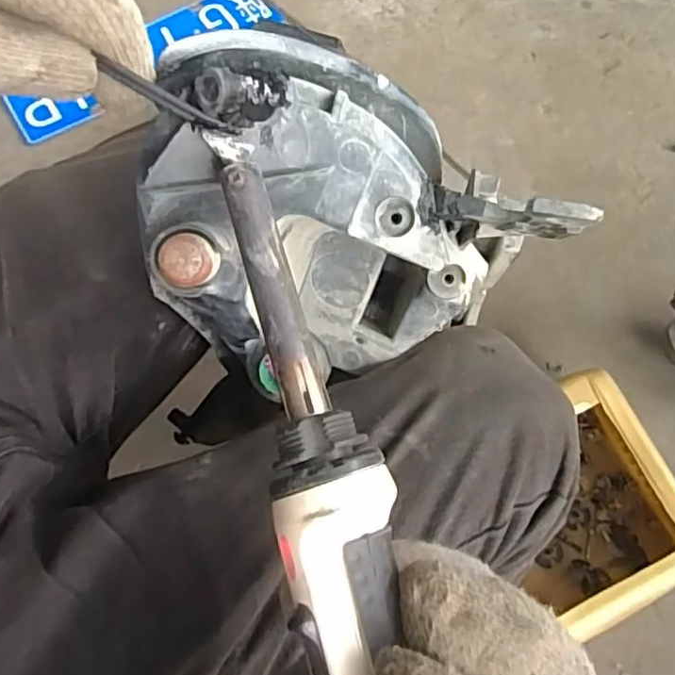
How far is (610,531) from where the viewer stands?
64.9cm

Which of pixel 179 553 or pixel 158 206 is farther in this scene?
pixel 179 553

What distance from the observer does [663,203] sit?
79.8 centimetres

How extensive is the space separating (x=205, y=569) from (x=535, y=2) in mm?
1016

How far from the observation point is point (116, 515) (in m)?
0.30

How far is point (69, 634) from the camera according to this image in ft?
0.95

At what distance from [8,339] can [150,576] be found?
14.1 cm

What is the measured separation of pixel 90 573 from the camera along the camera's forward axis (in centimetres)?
29.4

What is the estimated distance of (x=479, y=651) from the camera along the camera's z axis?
14.5 centimetres

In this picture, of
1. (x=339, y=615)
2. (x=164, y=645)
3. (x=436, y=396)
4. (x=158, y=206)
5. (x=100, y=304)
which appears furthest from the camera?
(x=100, y=304)

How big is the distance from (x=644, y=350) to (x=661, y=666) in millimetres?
327

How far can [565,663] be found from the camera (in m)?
0.15

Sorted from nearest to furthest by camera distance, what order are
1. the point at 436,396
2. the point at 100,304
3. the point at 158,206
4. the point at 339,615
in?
the point at 339,615
the point at 158,206
the point at 436,396
the point at 100,304

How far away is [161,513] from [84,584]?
41 mm

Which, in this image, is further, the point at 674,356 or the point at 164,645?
the point at 674,356

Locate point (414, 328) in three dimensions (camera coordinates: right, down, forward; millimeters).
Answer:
(41, -6, 322)

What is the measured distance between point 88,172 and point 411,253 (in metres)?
0.19

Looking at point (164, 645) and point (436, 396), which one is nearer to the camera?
point (164, 645)

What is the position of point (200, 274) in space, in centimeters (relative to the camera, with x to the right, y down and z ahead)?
(-4.3, -2.1, 21.0)

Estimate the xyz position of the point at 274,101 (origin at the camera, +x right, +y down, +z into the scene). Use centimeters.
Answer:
(-1.8, -7.2, 19.0)

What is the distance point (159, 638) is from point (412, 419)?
0.14 metres

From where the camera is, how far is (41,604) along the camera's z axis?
286 millimetres

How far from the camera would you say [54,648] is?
11.35 inches
